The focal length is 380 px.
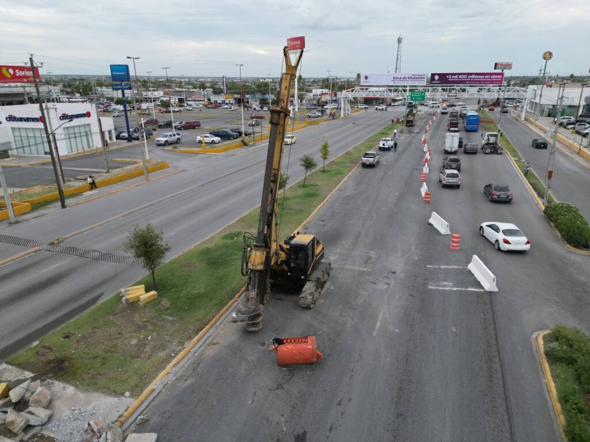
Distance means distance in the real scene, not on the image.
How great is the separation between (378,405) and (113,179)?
33.6 m

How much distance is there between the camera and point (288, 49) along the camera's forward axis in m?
15.2

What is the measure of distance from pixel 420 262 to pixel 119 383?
14301 millimetres

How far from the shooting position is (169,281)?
17.6 meters

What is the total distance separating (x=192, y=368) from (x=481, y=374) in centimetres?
897

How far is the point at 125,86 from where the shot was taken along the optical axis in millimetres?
60094

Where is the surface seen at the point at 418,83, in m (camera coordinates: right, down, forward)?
(24.33, -27.17, 75.69)

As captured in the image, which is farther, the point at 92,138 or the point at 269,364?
the point at 92,138

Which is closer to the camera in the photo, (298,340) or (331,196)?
(298,340)

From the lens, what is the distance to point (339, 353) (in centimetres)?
1276

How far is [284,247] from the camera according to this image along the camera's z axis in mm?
16125

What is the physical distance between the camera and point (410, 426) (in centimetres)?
992

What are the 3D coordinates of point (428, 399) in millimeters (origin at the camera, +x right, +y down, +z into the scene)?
(3768, 5016, 10766)

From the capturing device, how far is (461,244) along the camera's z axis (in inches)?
844

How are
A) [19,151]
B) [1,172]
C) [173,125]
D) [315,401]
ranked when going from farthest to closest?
[173,125]
[19,151]
[1,172]
[315,401]

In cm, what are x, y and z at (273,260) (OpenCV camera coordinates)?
(-87, 158, 1534)

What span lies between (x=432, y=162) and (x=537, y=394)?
3623cm

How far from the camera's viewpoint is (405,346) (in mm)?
12977

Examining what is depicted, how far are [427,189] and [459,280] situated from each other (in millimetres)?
16248

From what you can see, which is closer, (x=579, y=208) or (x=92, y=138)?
(x=579, y=208)

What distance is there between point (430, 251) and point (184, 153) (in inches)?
1567

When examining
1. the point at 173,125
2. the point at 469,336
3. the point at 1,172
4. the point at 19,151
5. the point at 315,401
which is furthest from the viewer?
the point at 173,125

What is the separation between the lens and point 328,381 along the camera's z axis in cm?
1155
